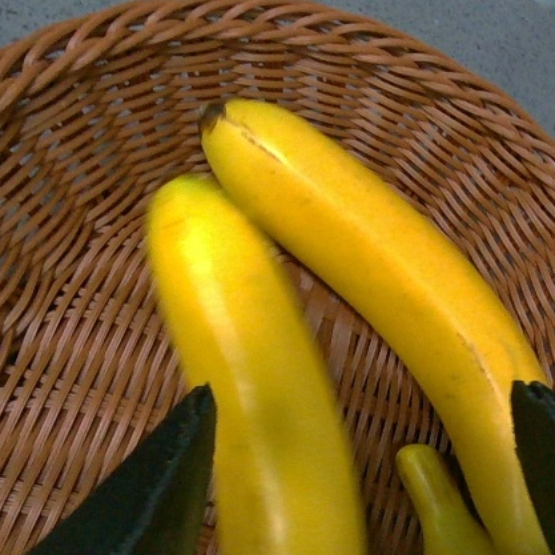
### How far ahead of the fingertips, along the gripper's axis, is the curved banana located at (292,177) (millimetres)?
The curved banana located at (292,177): 98 millimetres.

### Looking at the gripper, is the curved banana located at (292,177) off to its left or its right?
Left.

